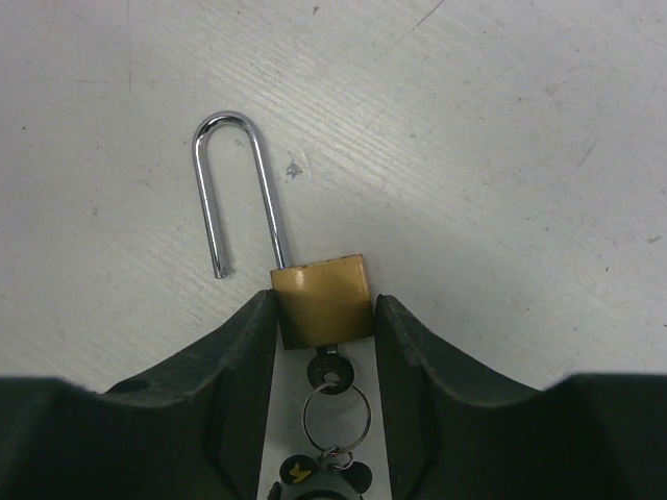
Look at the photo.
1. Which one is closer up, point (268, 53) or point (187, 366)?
point (187, 366)
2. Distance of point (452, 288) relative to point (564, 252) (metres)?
around 0.038m
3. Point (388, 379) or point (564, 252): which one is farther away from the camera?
point (564, 252)
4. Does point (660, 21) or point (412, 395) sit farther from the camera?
point (660, 21)
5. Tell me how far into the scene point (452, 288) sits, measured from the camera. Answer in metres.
around 0.150m
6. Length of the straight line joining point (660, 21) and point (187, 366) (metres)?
around 0.171m
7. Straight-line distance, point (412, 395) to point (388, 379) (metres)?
around 0.033m
